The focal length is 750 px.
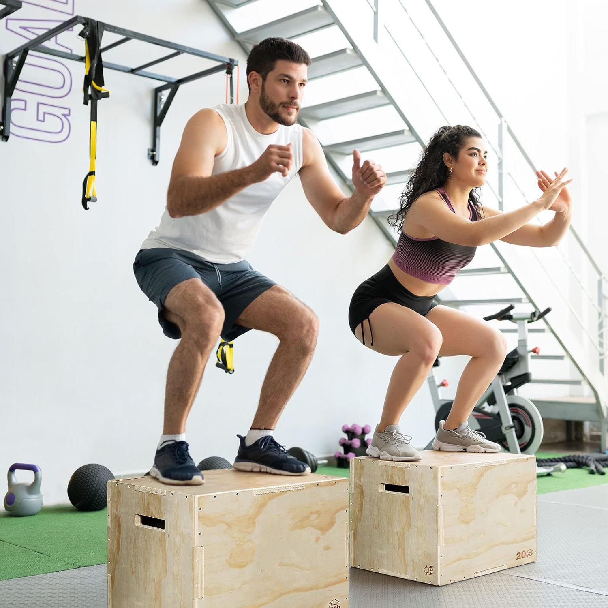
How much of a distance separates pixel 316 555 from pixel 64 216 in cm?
249

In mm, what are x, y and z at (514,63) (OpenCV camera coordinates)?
(1761, -2012, 6293)

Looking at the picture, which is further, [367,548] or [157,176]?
[157,176]

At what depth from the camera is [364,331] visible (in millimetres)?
2629

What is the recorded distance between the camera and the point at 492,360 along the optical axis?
105 inches

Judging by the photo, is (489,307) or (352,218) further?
(489,307)

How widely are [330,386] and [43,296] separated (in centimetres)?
202

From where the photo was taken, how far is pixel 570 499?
368cm

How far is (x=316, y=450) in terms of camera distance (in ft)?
15.9

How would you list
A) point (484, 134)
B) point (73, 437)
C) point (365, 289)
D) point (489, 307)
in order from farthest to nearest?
point (489, 307), point (484, 134), point (73, 437), point (365, 289)

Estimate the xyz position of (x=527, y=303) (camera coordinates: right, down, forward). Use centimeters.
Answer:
(158, 0, 531)

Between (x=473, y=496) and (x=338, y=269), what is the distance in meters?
2.85

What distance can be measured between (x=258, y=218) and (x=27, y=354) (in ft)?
6.21

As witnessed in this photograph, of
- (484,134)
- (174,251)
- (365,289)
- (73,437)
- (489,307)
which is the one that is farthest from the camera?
(489,307)

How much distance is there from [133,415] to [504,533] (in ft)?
7.31

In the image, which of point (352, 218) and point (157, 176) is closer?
point (352, 218)

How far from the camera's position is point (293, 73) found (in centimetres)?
215

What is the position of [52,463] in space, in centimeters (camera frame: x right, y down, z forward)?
(-125, 79, 372)

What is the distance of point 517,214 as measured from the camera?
95.3 inches

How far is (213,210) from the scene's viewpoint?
2.15 meters

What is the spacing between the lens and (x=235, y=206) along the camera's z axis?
221 centimetres

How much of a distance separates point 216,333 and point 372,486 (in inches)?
32.8

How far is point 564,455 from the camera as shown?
5117 mm
